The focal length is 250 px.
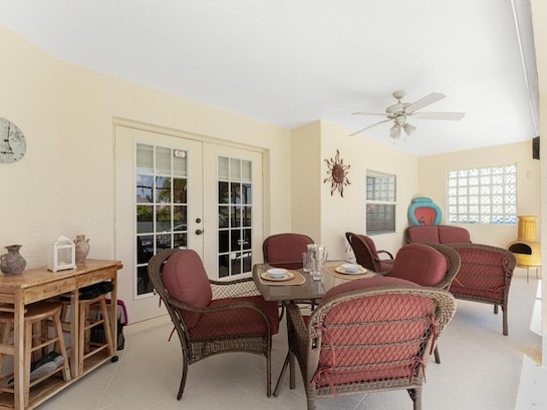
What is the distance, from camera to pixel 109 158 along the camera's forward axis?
8.71 ft

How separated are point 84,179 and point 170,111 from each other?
1.13 m

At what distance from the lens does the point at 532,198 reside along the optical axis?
15.0ft

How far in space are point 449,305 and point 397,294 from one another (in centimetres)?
28

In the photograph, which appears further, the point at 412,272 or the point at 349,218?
the point at 349,218

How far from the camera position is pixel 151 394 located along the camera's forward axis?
179 centimetres

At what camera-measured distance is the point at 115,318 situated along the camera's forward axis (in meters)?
2.24

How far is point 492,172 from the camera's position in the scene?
509 cm

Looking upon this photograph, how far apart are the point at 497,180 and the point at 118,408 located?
6864 mm

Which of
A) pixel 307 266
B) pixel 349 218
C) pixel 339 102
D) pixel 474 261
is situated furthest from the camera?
pixel 349 218

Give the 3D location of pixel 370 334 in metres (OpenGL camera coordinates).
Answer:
(0.45, -0.59, -1.12)

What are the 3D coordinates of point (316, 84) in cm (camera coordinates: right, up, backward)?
(48, 130, -272)

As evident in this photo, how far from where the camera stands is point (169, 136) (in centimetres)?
311

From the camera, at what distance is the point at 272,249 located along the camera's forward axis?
290 centimetres

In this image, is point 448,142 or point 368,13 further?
point 448,142

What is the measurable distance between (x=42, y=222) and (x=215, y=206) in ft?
5.49

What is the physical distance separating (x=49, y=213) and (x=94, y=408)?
1.56 metres

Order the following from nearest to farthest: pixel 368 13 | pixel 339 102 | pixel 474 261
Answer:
pixel 368 13 < pixel 474 261 < pixel 339 102

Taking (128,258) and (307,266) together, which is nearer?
(307,266)

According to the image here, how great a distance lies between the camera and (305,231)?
3912 millimetres

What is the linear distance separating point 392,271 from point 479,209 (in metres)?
4.80

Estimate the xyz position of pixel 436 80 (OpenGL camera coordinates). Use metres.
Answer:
(1.70, 1.30, -2.53)

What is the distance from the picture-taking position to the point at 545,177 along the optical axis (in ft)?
5.97
